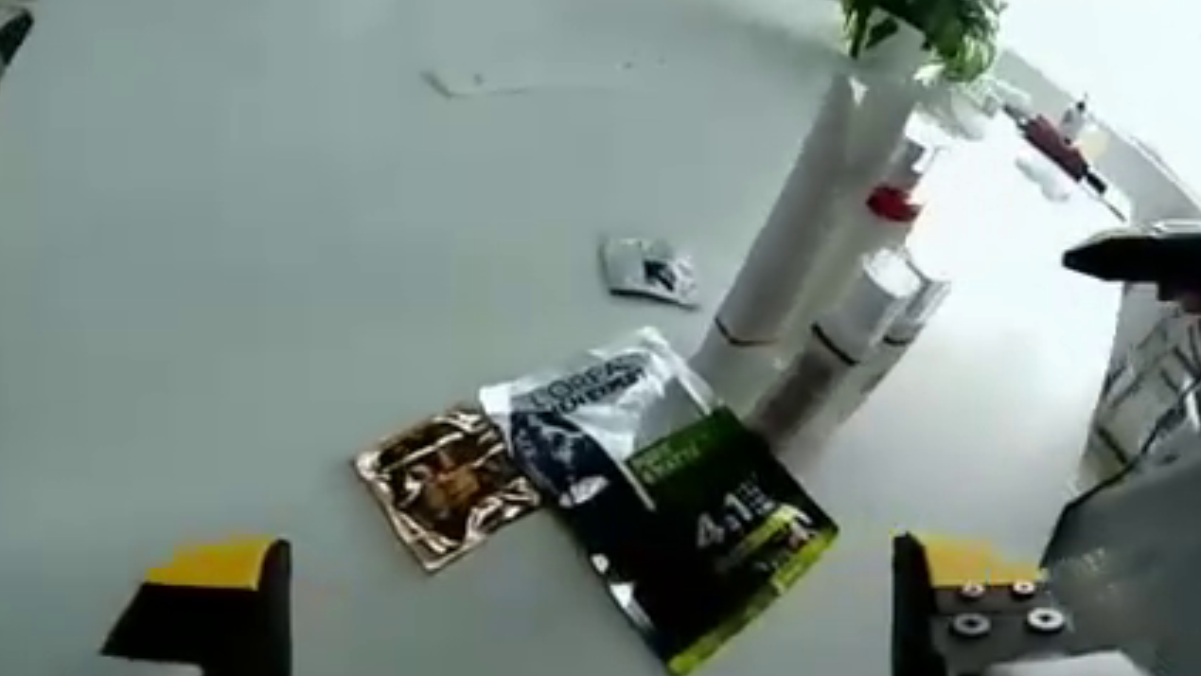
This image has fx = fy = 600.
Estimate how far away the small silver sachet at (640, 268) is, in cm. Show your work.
Real span ≈ 6.4 cm
Endpoints: (600, 261), (695, 278)
Apparent span = √((695 − 600)² + (278 − 261)²) = 97 px
Depth = focal length × real span / apparent span = 600 × 6.4 / 97 = 39.6 cm
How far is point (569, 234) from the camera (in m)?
0.39
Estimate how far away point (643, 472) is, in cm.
26.7
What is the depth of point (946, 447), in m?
0.33
